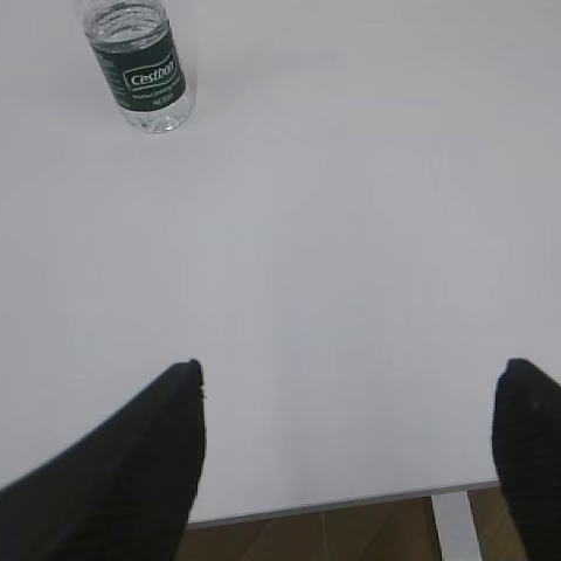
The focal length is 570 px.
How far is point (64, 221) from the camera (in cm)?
42.5
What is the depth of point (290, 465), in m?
0.322
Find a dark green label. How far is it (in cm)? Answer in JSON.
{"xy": [145, 78], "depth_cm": 43.0}
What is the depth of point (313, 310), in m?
0.378
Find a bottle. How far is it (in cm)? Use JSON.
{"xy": [127, 32], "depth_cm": 40.3}
